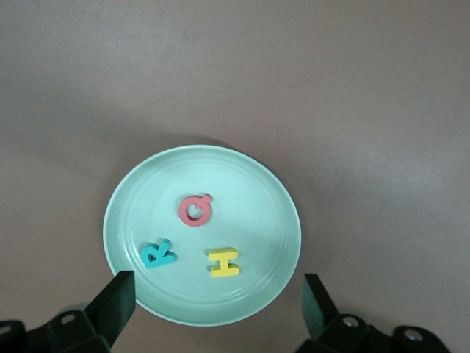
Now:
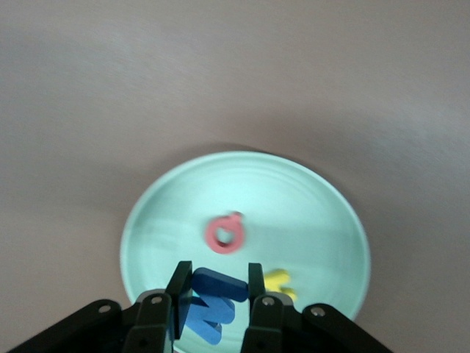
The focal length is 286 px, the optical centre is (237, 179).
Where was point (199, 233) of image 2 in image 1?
[174, 205]
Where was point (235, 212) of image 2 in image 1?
[207, 195]
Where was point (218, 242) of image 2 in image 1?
[187, 215]
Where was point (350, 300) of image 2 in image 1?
[280, 280]
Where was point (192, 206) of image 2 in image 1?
[173, 182]
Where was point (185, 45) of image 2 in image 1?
[200, 55]
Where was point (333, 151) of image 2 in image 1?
[292, 164]
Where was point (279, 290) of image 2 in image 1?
[227, 264]
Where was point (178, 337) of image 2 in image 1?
on the gripper
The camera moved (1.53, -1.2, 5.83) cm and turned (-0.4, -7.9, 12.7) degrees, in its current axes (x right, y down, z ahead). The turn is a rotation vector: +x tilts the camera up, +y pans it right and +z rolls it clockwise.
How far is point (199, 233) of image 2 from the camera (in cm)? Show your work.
Match in image 1: (174, 205)
Lens distortion: small
With the camera's turn undone = (174, 205) rotated by (0.4, 7.9, -12.7) degrees = (221, 211)
Shift in x = 221 - 199 = 22 px
Pixels from centre = 221 - 237 = -16 px
Depth = (focal length * move right - pixels from centre * move ahead) / shift = (286 * 1.53 - (-16) * 5.83) / 22 = (437.58 - (-93.28)) / 22 = 530.86 / 22 = 24.1 cm
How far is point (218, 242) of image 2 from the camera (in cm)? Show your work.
Match in image 1: (187, 215)
Lens distortion: small
With the camera's turn undone = (187, 215) rotated by (0.4, 7.9, -12.7) degrees = (235, 218)
Shift in y = 218 - 242 = -24 px
Pixels from centre = 218 - 179 = 39 px
Depth = (focal length * move down - pixels from centre * move ahead) / shift = (286 * (-1.2) - 39 * 5.83) / (-24) = (-343.2 - 227.37) / (-24) = -570.57 / (-24) = 23.8 cm
